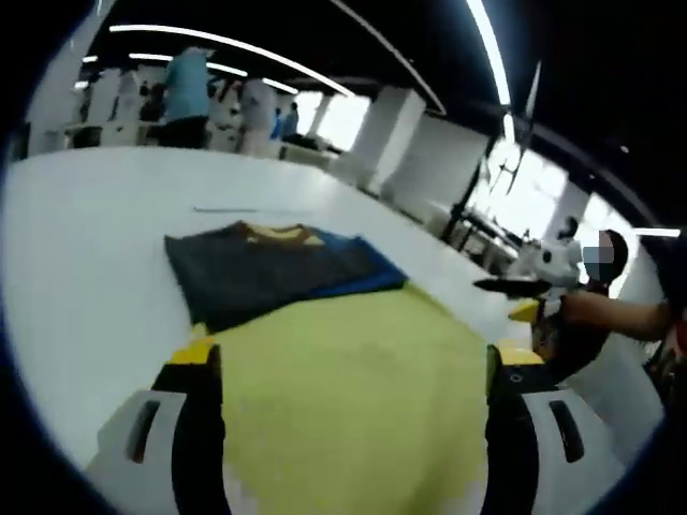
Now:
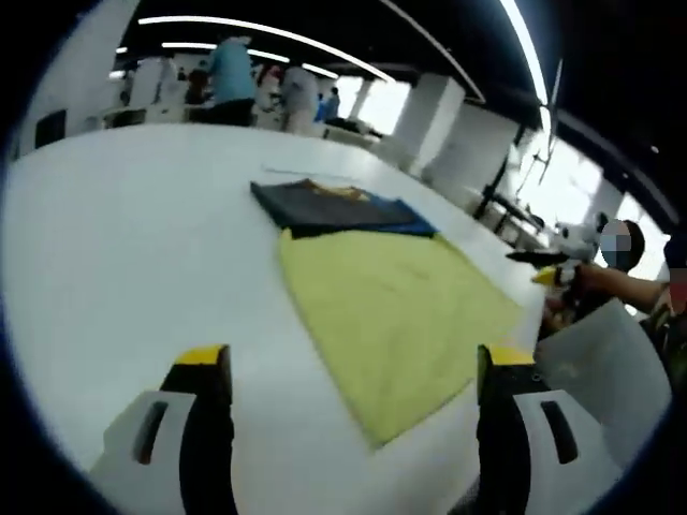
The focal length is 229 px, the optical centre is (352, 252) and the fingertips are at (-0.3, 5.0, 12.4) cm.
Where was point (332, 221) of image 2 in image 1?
[269, 295]
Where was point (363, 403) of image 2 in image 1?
out of view
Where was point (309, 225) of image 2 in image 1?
[236, 309]
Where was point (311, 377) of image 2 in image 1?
out of view
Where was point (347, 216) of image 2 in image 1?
[290, 279]
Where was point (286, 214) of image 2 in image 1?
[205, 290]
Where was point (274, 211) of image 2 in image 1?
[189, 286]
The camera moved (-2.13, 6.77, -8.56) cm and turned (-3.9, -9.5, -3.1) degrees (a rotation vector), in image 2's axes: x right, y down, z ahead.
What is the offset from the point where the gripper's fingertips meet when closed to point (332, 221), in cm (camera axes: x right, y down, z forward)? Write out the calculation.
Same point in image 1: (269, 295)
Lens distortion: small
Corrected for the turn = (269, 295) rotated by (3.9, 9.5, 3.1) degrees = (309, 274)
Disparity in y = 274 - 221 = 53 px
Pixels from centre = 274 - 252 = 22 px
Depth = (focal length · move down - pixels from centre · move ahead) / disparity = (229 · 6.77 - 22 · (-8.56)) / 53 = (1550.33 - (-188.32)) / 53 = 1738.65 / 53 = 32.8 cm
Right of the camera = (x - centre x) · depth / focal length = (332 - 352) · 32.8 / 229 = -2.9 cm
Down from the camera = (y - centre y) · depth / focal length = (221 - 252) · 32.8 / 229 = -4.4 cm
From the fingertips = (right, down, depth) - fingertips = (-2.9, -4.4, 32.8) - (-0.3, 5.0, 12.4) = (-2.6, -9.4, 20.4) cm
Between the fingers? no
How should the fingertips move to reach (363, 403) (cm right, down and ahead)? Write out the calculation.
Same point in image 1: out of view, so can't triangulate
Estimated depth ≈ 13.3 cm
Right of the camera ≈ 0.7 cm
Down from the camera ≈ 10.5 cm
From the fingertips = (right, down, depth) - fingertips = (0.7, 10.5, 13.3) - (-0.3, 5.0, 12.4) = (1.0, 5.5, 0.9) cm
Between the fingers? no
